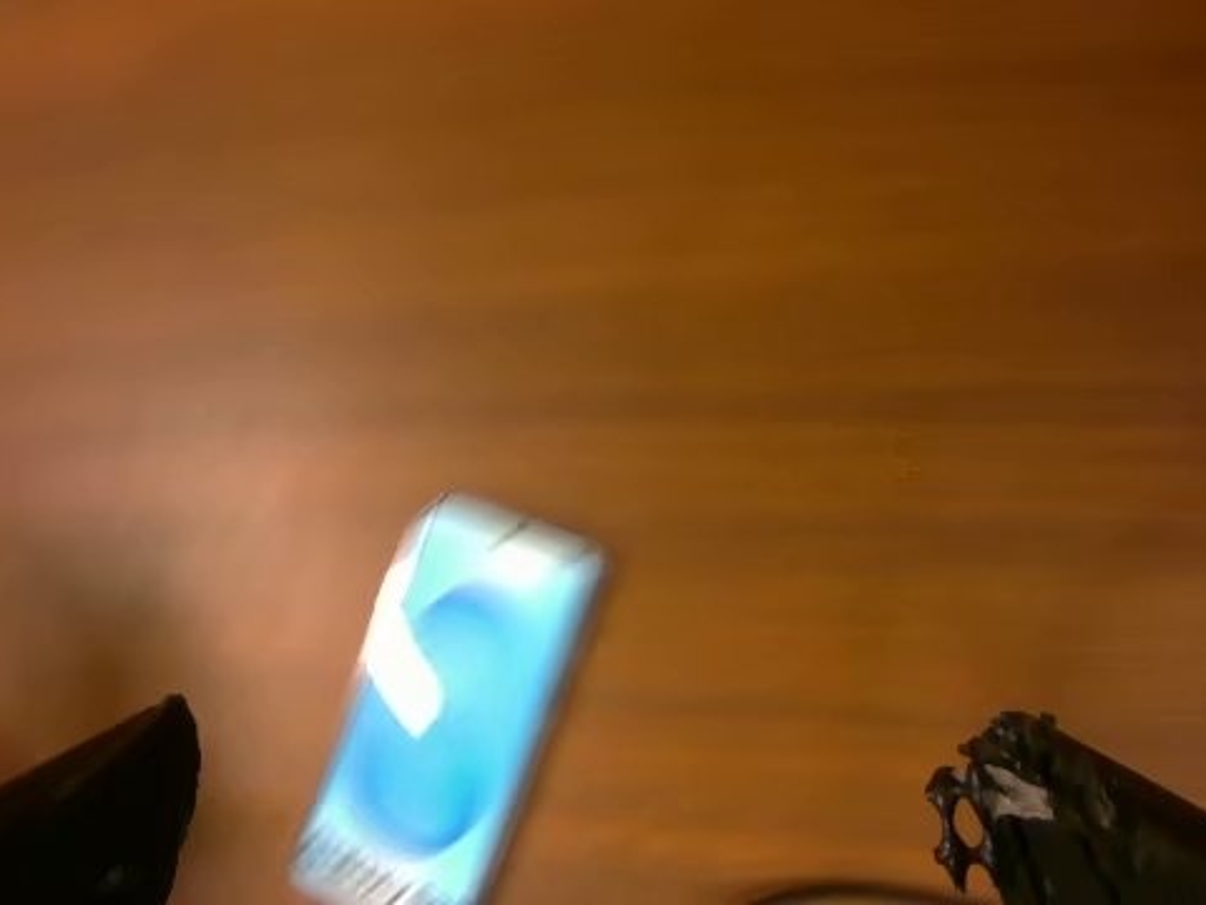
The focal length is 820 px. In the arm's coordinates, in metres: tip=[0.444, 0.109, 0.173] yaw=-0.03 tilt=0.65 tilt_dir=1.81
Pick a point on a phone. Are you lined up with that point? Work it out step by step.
Phone: pixel (483, 602)
Going straight down, the gripper lands at: (698, 662)
Offset right in the image: about -0.073 m
Offset up in the image: about 0.019 m
Image right, in the arm's axes = (cos(yaw), sin(yaw)) = (cos(-0.03), sin(-0.03)) = (1.000, -0.030)
Image up, in the arm's axes = (-sin(yaw), cos(yaw)) = (0.030, 1.000)
Move = offset right * image right + offset up * image up = -0.073 * (1.000, -0.030) + 0.019 * (0.030, 1.000) = (-0.072, 0.021) m
New position = tip + move = (0.444, 0.109) + (-0.072, 0.021) = (0.372, 0.130) m
Length of the move = sqrt((-0.072)^2 + 0.021^2) = 0.075 m
Lined up (within 0.02 m)? 0.075 >= 0.02, so no
